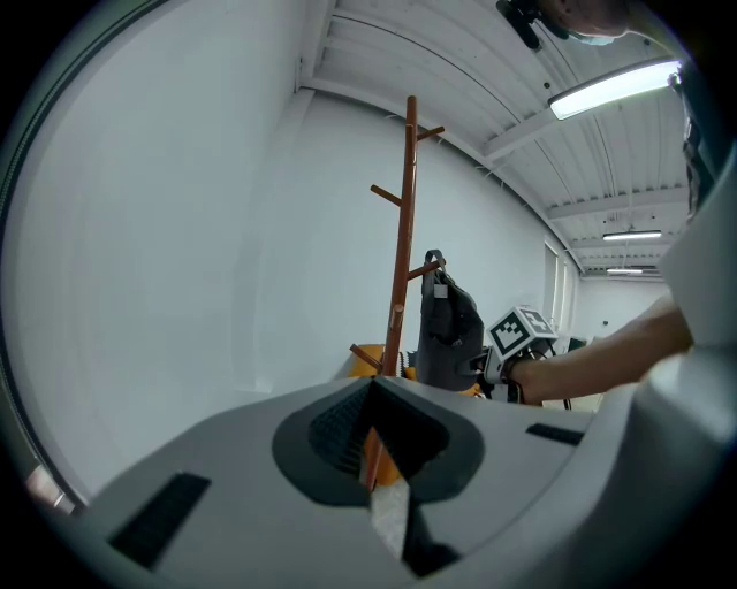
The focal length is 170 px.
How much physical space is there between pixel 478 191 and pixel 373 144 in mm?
1212

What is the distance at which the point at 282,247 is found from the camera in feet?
3.267

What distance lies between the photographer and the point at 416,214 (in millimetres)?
1295

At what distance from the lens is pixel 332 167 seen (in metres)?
1.060

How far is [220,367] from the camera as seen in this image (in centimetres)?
84.6

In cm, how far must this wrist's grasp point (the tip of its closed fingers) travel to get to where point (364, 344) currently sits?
114.4

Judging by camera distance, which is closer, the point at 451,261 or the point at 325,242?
the point at 325,242

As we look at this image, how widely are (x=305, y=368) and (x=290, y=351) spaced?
158mm

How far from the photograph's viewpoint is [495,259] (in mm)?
1648

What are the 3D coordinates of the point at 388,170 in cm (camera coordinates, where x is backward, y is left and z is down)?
(-119.8, -15.2, -97.9)

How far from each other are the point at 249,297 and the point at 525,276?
10.019 ft

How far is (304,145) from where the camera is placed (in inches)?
38.40

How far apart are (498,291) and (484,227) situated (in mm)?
726

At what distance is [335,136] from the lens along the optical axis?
1043 millimetres

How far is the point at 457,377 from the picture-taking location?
1.033 feet

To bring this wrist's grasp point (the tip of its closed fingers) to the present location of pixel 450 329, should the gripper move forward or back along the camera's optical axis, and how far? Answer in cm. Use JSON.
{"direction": "forward", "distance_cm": 23.7}

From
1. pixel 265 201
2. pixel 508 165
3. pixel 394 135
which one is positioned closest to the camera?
pixel 265 201

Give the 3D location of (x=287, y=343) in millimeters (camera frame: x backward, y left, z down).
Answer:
(-1033, 525, 313)

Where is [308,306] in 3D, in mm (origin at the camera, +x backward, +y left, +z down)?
(-1072, 390, 76)

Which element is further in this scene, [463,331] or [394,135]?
[394,135]

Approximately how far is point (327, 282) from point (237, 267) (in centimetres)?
56.2

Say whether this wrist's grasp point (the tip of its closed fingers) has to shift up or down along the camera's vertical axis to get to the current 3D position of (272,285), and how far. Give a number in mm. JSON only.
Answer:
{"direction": "up", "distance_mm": 107}

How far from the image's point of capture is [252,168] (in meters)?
0.836

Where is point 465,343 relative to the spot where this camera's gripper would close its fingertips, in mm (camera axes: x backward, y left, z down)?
(-217, -192, 48)

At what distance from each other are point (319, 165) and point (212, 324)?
1.263 metres

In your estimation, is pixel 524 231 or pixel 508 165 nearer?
pixel 508 165

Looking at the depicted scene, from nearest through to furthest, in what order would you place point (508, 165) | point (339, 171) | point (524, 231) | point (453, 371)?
point (453, 371) < point (339, 171) < point (508, 165) < point (524, 231)
